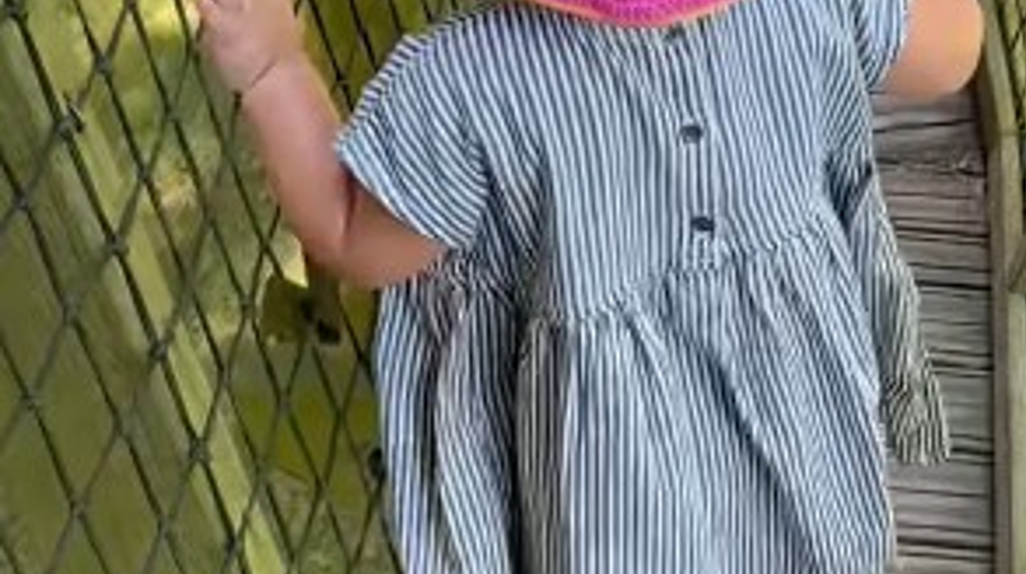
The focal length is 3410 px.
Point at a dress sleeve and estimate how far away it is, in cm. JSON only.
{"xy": [418, 145], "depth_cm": 174.8}
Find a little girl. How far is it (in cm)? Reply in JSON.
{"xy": [632, 201], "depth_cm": 180.4}
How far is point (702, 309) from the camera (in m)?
1.871
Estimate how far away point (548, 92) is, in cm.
175.6
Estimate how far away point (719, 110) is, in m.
1.804
